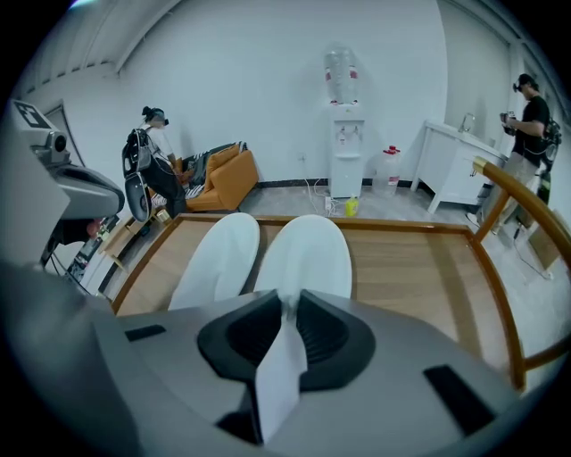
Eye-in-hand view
**Question:** How much distance lies between the spot at pixel column 212, row 204 and the spot at pixel column 212, row 183, point to point?
A) 55.9 cm
B) 12.5 cm
C) 20.6 cm
D) 33.9 cm
**Answer:** C) 20.6 cm

**Question:** What's the depth to the spot at pixel column 212, row 204?
A) 167.2 cm
B) 118.2 cm
**Answer:** B) 118.2 cm

**Question:** what's the real distance the spot at pixel column 317, row 147 to the spot at pixel column 267, row 173
A) 67.6 cm
B) 108.0 cm
**Answer:** A) 67.6 cm

**Question:** What distance separates the spot at pixel column 340, row 113 from the camera?
A) 78.9 cm
B) 324.9 cm
C) 126.5 cm
D) 202.7 cm
**Answer:** A) 78.9 cm

**Question:** Looking at this photo, what's the depth of the spot at pixel column 268, row 213?
A) 189.4 cm
B) 133.7 cm
**Answer:** B) 133.7 cm

**Question:** The spot at pixel column 342, row 178 to the spot at pixel column 268, row 213, how far?
A) 79.6 cm
B) 41.0 cm
C) 154.5 cm
**Answer:** A) 79.6 cm

**Question:** What's the depth of the spot at pixel column 317, row 147 in this frame?
A) 79.2 cm
B) 126.1 cm
C) 49.7 cm
D) 200.9 cm
**Answer:** B) 126.1 cm

